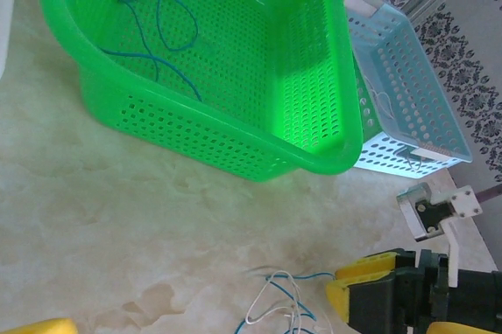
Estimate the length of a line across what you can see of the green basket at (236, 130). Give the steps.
Actual size ≈ 24.9 cm
Opposite edges: (81, 90), (357, 90)
Size in the image = 357 - 81 = 276 px
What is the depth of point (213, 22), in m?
0.417
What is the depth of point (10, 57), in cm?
26.9
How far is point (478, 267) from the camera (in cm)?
54.2
